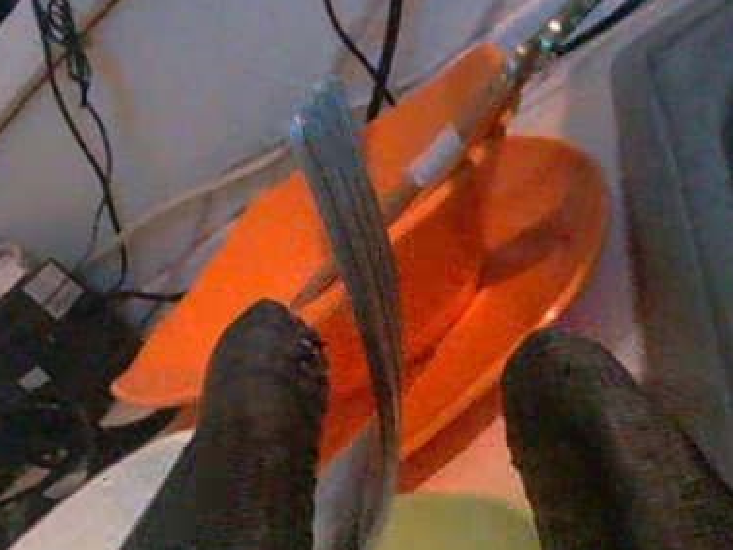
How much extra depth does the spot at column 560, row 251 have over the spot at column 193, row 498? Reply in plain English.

Roughly 20.7 cm.

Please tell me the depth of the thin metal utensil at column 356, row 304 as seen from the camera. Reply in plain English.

10.2 cm.

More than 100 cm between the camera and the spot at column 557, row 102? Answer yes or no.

No

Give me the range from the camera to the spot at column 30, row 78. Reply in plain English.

Somewhere near 52.1 cm.

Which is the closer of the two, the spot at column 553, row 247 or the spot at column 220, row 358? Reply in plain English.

The spot at column 220, row 358.

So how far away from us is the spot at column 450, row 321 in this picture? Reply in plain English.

Estimated at 28.1 cm.

